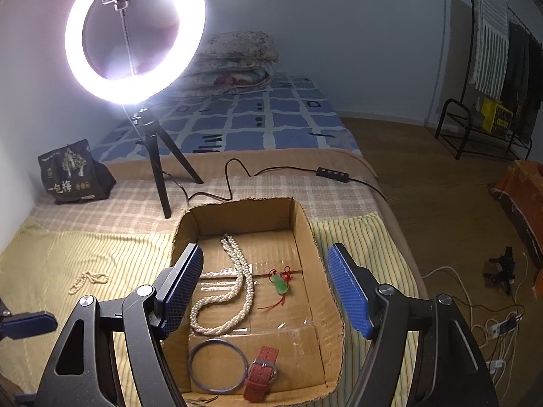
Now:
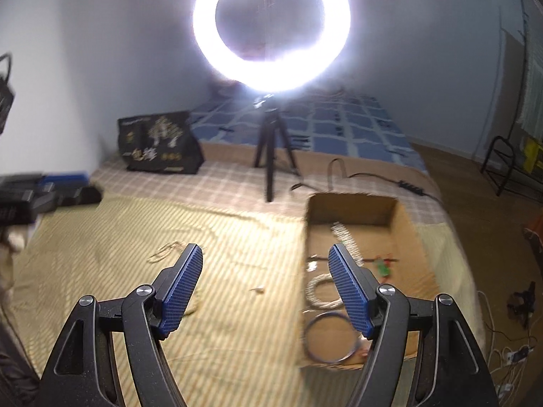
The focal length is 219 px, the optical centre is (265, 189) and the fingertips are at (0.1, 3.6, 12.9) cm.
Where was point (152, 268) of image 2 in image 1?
[72, 300]
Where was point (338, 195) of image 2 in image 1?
[220, 205]
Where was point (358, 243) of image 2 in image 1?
[250, 257]
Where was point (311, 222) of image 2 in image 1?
[200, 238]
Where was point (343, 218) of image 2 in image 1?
[234, 229]
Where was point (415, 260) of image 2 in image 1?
[316, 271]
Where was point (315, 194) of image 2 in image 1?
[192, 208]
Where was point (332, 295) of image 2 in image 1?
[216, 319]
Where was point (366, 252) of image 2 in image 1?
[261, 265]
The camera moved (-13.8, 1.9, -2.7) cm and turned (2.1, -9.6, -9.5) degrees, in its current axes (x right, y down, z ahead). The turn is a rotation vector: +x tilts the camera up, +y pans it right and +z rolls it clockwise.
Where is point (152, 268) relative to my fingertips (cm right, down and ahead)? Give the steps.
In image 1: (72, 300)
Lens distortion: too large to triangulate
Depth ≈ 29.9 cm
Right of the camera ≈ -18.0 cm
Down from the camera ≈ 12.7 cm
Offset = (right, down, depth) − fingertips = (-18.0, 12.7, 29.9) − (0.1, 3.6, 12.9) = (-18.1, 9.1, 17.0) cm
Between the fingers? no
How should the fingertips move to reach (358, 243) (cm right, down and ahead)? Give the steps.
In image 1: (250, 257)
Lens distortion: too large to triangulate
Depth ≈ 33.0 cm
Right of the camera ≈ 15.3 cm
Down from the camera ≈ 8.9 cm
Offset = (right, down, depth) − fingertips = (15.3, 8.9, 33.0) − (0.1, 3.6, 12.9) = (15.2, 5.3, 20.1) cm
Between the fingers? no
